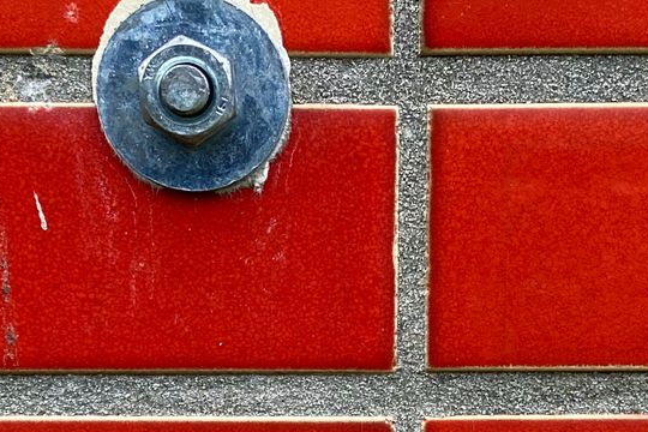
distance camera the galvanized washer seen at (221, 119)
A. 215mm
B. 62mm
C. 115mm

A.

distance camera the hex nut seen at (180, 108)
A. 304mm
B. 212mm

B.

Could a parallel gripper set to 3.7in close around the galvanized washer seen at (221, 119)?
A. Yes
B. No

A.

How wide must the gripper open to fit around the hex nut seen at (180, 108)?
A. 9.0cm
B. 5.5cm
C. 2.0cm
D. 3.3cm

C.

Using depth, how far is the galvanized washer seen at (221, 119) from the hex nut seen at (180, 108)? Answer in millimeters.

8mm.

